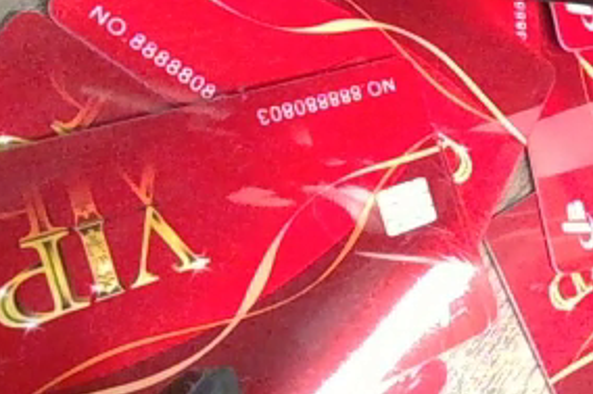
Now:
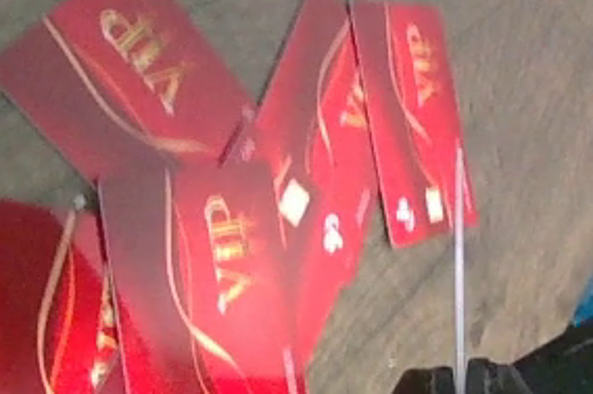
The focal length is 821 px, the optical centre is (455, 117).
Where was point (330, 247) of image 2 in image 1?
out of view
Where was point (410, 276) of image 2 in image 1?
out of view
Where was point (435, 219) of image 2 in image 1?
out of view
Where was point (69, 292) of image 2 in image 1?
out of view
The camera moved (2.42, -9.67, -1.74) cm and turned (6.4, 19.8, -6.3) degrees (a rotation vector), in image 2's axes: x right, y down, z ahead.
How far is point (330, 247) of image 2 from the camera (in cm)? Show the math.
Match in image 1: out of view, so can't triangulate
Depth ≈ 25.0 cm
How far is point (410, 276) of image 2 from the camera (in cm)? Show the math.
Match in image 1: out of view, so can't triangulate
Depth ≈ 28.0 cm
